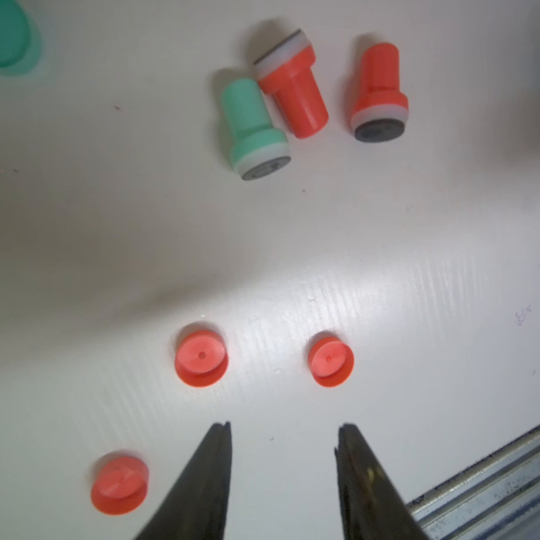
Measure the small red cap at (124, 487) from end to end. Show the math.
Physical size ~ 2.7 cm
Opposite edges: (97, 475), (145, 497)
Size in the image = sqrt((145 - 97)**2 + (497 - 475)**2) = 53 px
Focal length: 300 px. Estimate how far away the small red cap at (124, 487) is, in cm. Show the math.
Depth = focal length * physical size / size in the image = 300 * 2.7 / 53 = 15.3 cm
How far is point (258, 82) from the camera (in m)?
0.127
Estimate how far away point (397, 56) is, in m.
0.137
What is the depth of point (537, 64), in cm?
17.6
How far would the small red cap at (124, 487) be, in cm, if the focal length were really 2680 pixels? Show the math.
Depth = focal length * physical size / size in the image = 2680 * 2.7 / 53 = 136.5 cm
